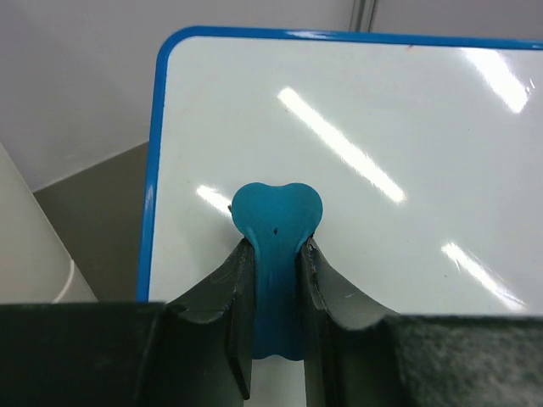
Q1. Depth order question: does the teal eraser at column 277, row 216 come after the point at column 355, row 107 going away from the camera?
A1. no

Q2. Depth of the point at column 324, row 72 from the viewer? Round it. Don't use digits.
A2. seventeen centimetres

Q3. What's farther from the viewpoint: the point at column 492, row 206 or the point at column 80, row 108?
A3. the point at column 80, row 108

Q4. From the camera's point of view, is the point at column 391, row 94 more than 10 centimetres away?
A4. yes

